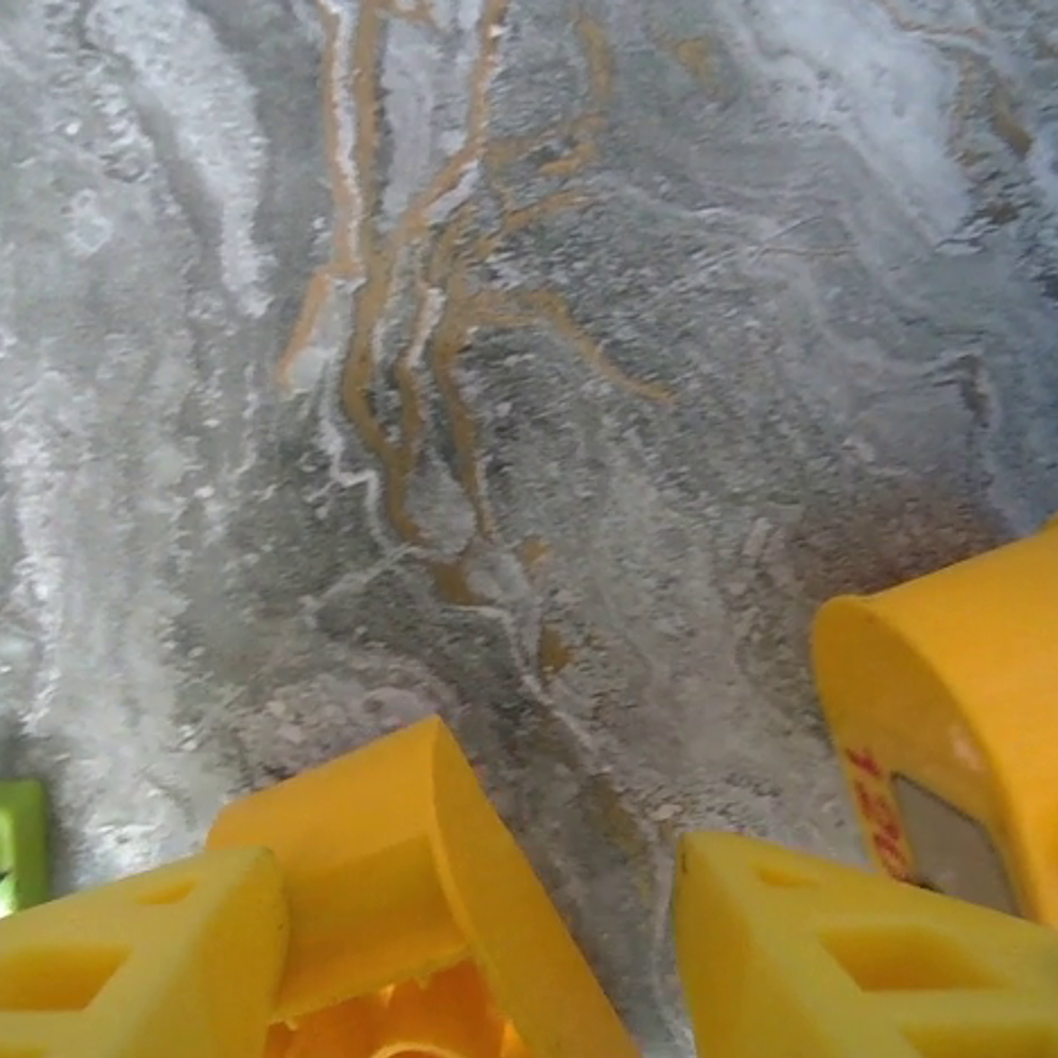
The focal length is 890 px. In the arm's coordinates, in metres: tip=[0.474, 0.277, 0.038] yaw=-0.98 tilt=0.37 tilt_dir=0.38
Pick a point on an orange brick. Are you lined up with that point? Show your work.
Orange brick: at (394, 885)
Spot straight below the gripper: (472, 877)
Error right in the picture ≈ -0.008 m
Error up in the picture ≈ 0.003 m
Picture right, in the arm's axes = (cos(yaw), sin(yaw)) = (cos(-0.98), sin(-0.98)) = (0.557, -0.830)
Picture up, in the arm's axes = (-sin(yaw), cos(yaw)) = (0.830, 0.557)
Move = error right × picture right + error up × picture up = -0.008 × (0.557, -0.830) + 0.003 × (0.830, 0.557) = (-0.002, 0.008) m
New position = tip + move = (0.474, 0.277) + (-0.002, 0.008) = (0.472, 0.285) m
Distance to move = √((-0.002)² + 0.008²) = 0.008 m
Lined up (within 0.02 m)? 0.008 < 0.02, so yes
